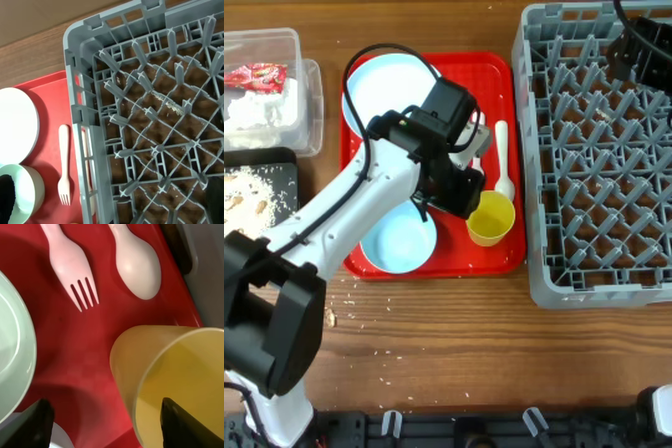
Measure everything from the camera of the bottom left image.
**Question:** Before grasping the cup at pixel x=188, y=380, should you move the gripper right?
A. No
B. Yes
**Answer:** B. Yes

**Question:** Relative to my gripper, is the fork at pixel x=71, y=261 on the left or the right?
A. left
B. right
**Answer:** A. left

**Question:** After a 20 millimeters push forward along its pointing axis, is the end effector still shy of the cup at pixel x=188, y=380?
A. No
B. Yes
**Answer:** B. Yes

